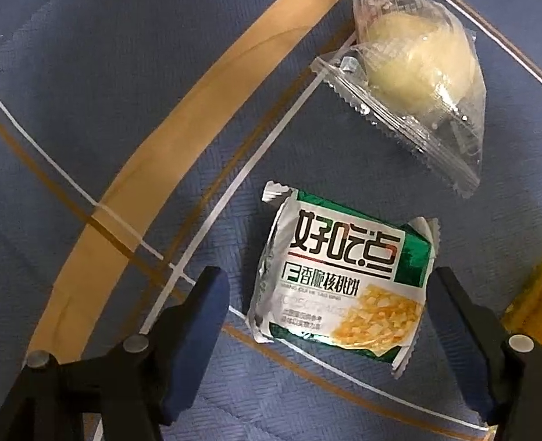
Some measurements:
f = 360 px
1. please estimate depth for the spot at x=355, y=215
134 mm.
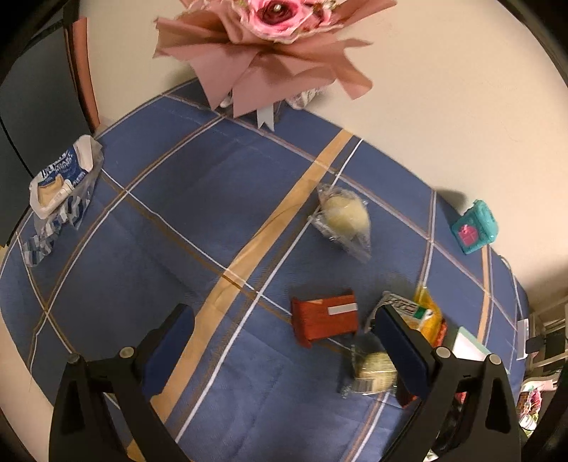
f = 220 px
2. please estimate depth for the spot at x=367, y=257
248 mm.
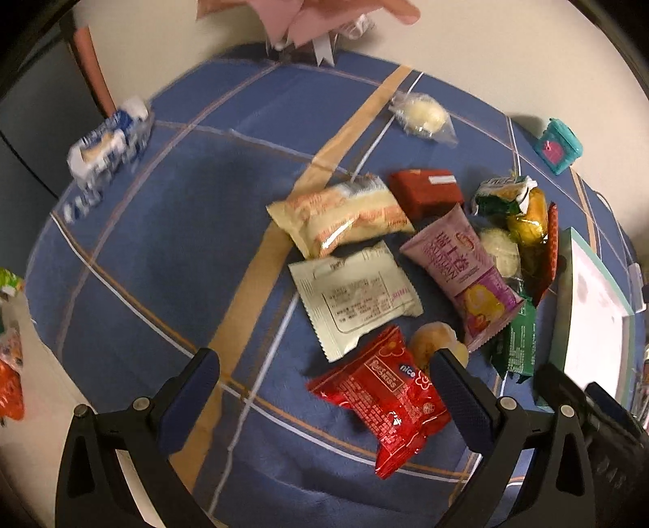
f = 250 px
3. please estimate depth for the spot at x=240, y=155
233 mm.
